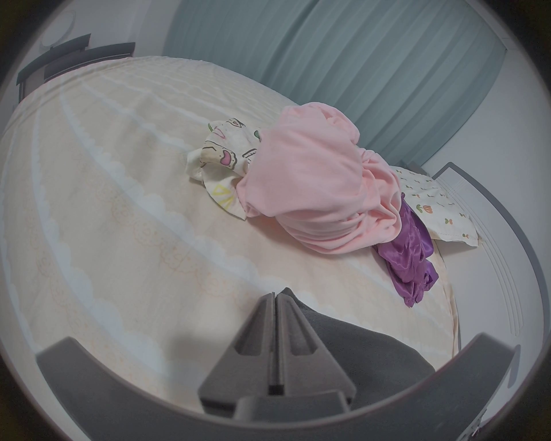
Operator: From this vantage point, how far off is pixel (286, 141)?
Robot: 9.5 cm
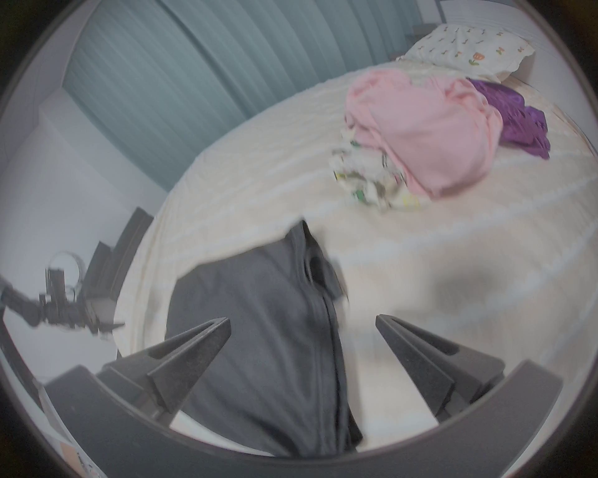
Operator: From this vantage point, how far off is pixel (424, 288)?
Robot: 11.5 cm
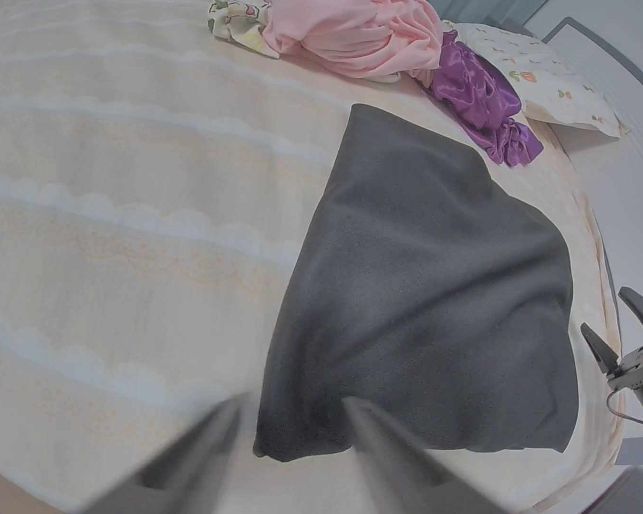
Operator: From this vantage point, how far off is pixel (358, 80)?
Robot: 23.2 cm
